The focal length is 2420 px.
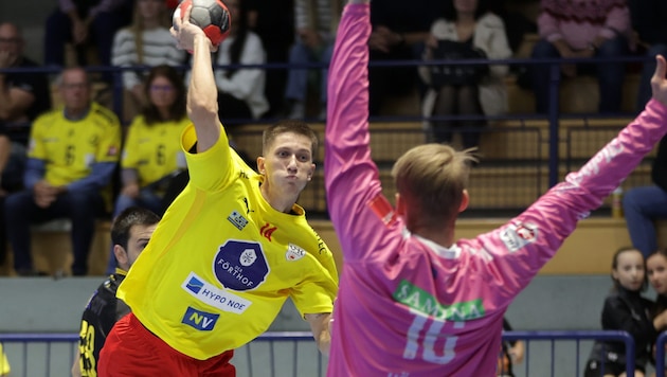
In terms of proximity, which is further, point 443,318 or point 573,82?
point 573,82

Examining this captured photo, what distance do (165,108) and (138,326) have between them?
8076 mm

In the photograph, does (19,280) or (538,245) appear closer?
(538,245)

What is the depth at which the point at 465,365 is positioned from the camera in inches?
280

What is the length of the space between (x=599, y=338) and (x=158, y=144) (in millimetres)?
5856

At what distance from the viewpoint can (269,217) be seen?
392 inches

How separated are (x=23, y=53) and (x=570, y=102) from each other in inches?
233

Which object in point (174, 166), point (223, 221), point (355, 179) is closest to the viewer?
point (355, 179)

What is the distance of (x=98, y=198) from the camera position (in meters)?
18.5

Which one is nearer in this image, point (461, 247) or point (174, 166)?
point (461, 247)

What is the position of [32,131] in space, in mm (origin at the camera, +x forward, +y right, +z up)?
(18922, -2359, 444)

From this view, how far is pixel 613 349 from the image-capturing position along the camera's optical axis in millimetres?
14359

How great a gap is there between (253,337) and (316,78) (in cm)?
1043

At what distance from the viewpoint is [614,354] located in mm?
14312

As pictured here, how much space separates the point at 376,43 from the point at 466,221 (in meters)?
2.30

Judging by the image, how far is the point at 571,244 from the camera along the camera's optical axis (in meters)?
18.2

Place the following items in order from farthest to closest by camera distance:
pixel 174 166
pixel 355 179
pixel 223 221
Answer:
pixel 174 166 > pixel 223 221 > pixel 355 179

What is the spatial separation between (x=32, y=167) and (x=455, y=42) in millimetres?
3471

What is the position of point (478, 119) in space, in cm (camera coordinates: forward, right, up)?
(1852, 111, 53)

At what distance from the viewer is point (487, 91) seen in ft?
63.2

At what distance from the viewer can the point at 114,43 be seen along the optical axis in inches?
808

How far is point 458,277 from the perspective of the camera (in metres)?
6.94

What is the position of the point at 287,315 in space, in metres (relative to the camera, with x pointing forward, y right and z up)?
(17.78, -0.34, -0.93)
